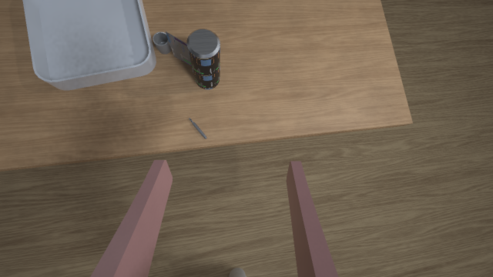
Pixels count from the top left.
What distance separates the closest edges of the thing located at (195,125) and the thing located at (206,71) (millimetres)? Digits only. 69
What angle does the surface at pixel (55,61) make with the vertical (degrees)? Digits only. 90
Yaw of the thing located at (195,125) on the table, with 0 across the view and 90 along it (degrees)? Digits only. 49
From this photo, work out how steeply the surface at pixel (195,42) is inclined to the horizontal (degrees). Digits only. 0
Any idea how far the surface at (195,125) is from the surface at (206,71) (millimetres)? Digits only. 114
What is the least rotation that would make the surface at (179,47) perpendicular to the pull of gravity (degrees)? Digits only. 90
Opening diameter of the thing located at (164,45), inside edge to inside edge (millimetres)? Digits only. 27
